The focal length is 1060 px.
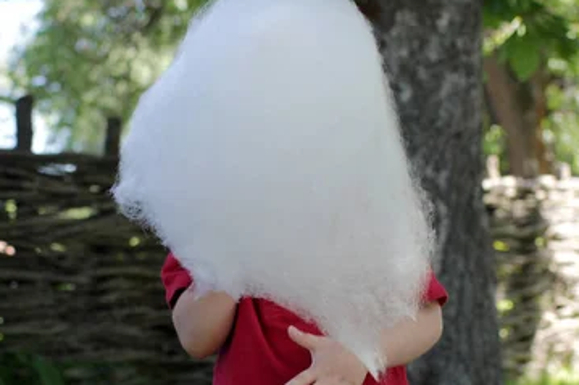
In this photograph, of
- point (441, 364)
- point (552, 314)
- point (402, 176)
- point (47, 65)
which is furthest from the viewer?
point (47, 65)

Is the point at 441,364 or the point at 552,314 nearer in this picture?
the point at 441,364

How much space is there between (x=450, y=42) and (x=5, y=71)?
8622mm

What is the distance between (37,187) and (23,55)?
8.07 metres

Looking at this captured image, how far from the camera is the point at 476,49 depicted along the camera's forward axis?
443cm

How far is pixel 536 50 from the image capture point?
4.78m

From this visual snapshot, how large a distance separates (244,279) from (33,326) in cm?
307

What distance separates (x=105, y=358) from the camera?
4722 millimetres

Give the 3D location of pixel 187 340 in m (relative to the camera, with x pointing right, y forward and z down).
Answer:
(-0.17, 1.78, 0.25)

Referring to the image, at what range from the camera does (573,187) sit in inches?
324

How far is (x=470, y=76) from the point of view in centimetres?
439

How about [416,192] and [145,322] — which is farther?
[145,322]

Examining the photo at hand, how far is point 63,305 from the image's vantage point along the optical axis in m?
4.67

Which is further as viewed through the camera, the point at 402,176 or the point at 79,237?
the point at 79,237

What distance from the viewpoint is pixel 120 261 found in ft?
16.1

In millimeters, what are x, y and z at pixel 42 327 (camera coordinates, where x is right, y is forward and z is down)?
(-1058, 4532, 581)

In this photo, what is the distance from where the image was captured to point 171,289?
1802 millimetres

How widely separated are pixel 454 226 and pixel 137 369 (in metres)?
1.62

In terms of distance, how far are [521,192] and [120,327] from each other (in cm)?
399

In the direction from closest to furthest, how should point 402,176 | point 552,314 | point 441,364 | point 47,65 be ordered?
1. point 402,176
2. point 441,364
3. point 552,314
4. point 47,65

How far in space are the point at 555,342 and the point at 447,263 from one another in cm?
381

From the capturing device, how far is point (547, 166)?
12855mm

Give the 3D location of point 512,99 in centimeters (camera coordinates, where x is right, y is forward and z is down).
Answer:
(259, 1243, -109)
